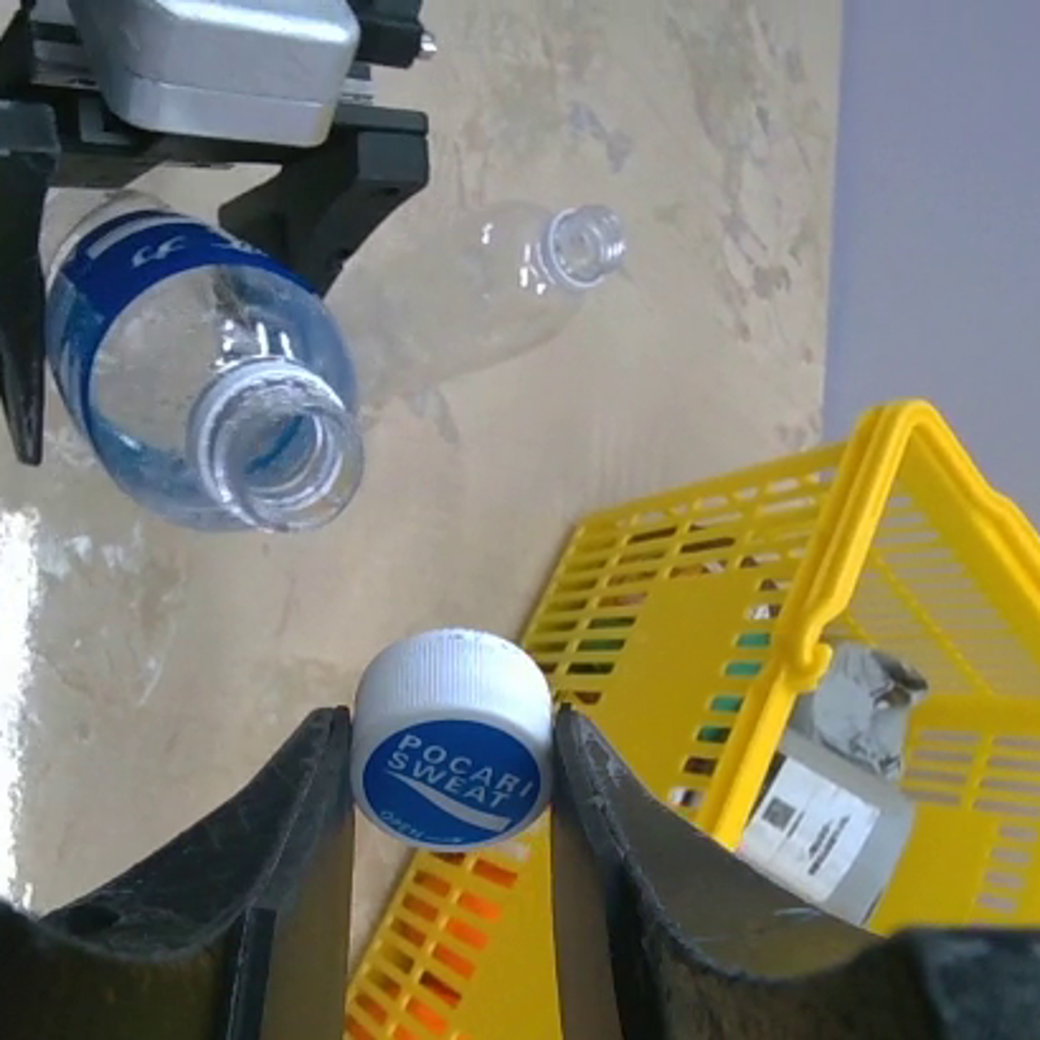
> Which way should the labelled bottle at (204, 369) slide to get closer to the centre of the photo, left or right?
1) left
2) right
2)
> Suppose the image is rotated 180 degrees. Which of the white-sided bottle cap at (452, 706) or the labelled bottle at (204, 369) would end up nearer the bottom edge?
1) the white-sided bottle cap
2) the labelled bottle
2)
> Looking from the camera, on which side of the labelled bottle at (204, 369) would you fail to find the white-sided bottle cap at (452, 706), left or right?
1) left
2) right
1)
> For a time-of-flight sensor at the lens, would the white-sided bottle cap at (452, 706) or the labelled bottle at (204, 369) return its echo earlier? Pick the white-sided bottle cap at (452, 706) or the labelled bottle at (204, 369).
1) the labelled bottle
2) the white-sided bottle cap
2)
